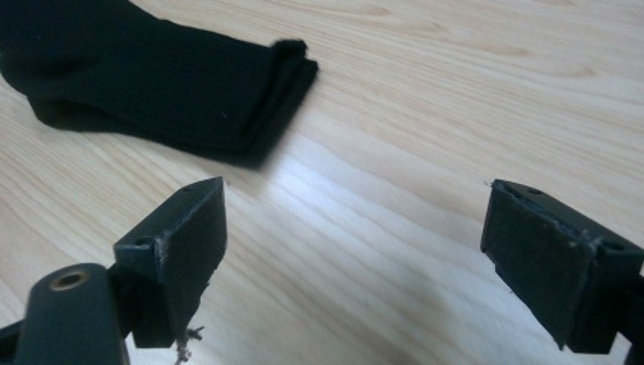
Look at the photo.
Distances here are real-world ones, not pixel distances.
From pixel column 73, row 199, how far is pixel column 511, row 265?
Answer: 0.179 metres
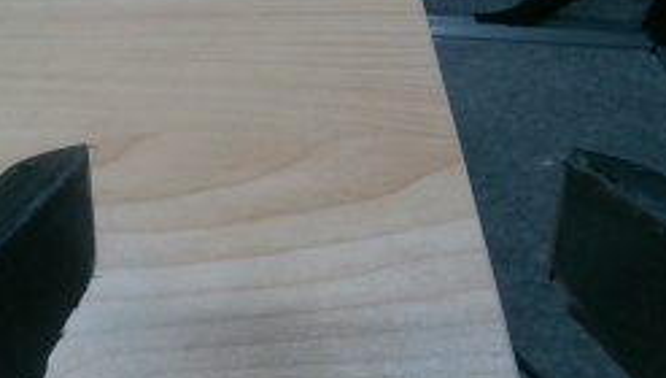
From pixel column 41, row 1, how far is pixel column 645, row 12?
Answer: 1.429 metres
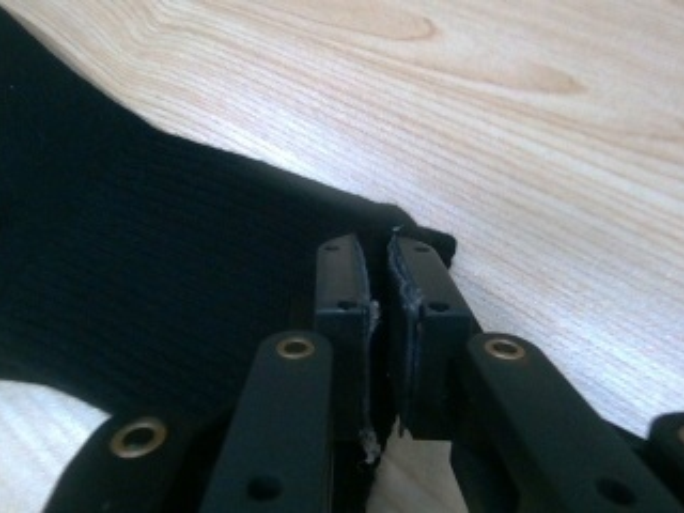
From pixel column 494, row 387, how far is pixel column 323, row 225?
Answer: 0.057 metres
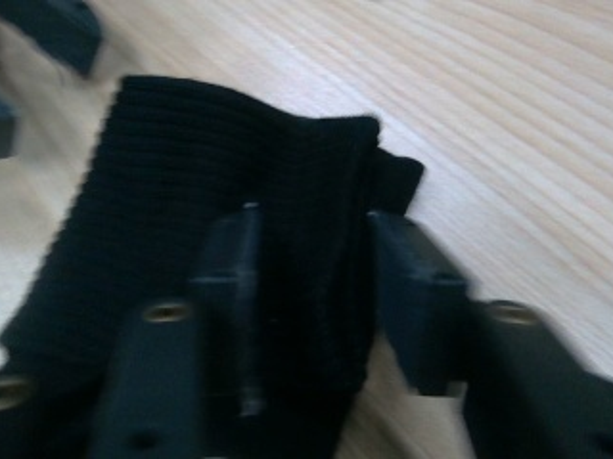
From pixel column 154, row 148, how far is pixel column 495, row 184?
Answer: 0.095 metres
